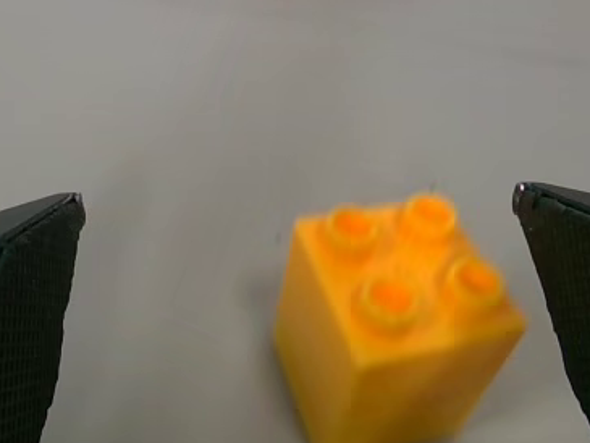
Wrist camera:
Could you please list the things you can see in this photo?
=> There is a yellow-orange toy block with round studs on a plain grey surface, with a dark gripper finger at each side.
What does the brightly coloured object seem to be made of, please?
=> It looks like plastic.
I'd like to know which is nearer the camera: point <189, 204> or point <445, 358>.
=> point <445, 358>
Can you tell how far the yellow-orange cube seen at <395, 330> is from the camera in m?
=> 0.099 m
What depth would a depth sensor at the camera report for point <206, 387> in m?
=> 0.122 m
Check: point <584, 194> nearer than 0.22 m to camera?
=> yep
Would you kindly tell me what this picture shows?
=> The picture is a slightly blurry close-up of a yellow-orange studded toy brick resting on a grey surface between the two dark, textured fingers of a gripper.
